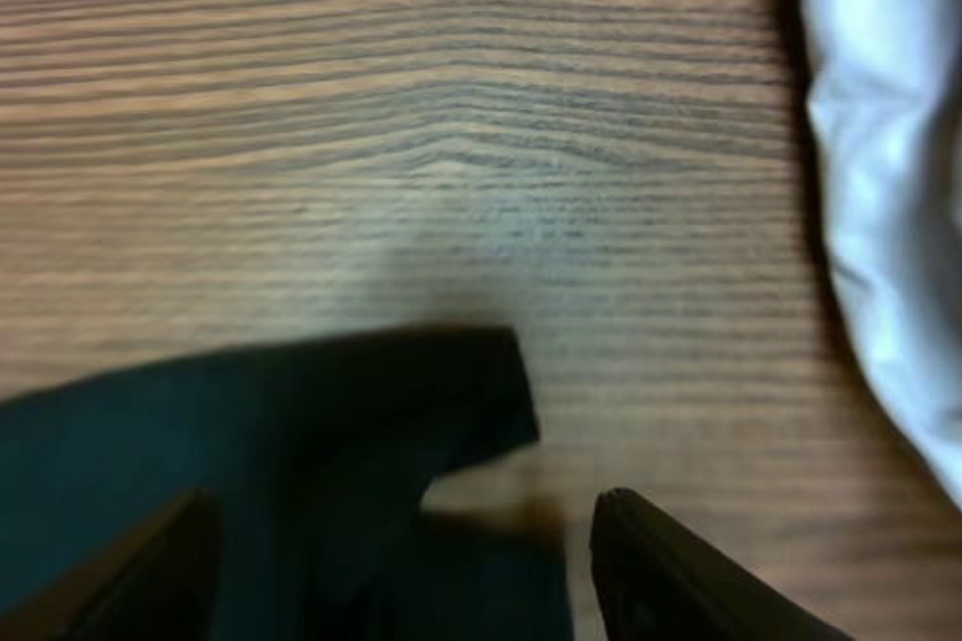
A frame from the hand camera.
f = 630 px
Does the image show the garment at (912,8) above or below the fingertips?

above

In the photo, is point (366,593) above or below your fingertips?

below

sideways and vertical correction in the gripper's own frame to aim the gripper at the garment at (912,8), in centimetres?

9.7cm right, 7.1cm up

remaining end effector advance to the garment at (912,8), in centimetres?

5.9cm

